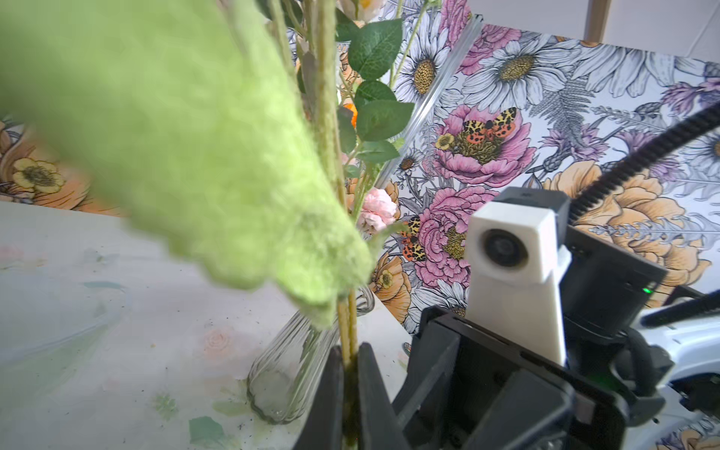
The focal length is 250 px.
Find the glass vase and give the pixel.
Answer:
(287,374)

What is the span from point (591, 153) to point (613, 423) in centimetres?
79.4

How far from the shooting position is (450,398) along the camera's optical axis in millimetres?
148

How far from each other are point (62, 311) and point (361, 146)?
1.459 feet

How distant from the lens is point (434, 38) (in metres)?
0.843

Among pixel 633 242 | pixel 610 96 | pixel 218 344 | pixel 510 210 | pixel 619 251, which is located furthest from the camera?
pixel 610 96

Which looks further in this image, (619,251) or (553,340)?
(619,251)

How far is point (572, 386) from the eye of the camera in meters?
0.120

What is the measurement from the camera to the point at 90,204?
50.5cm

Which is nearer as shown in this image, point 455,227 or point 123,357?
point 123,357

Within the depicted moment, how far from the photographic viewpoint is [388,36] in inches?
7.74

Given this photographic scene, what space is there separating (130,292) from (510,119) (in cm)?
102.0

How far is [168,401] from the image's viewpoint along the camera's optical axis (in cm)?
31.8

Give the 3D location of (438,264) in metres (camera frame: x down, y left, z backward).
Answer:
(0.152, -0.299, -0.856)

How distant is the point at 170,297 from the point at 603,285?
1.826 feet

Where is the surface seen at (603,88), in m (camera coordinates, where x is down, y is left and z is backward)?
(-0.314, -0.667, -0.664)

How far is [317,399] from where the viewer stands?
0.069m

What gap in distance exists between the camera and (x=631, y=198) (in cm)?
60.5
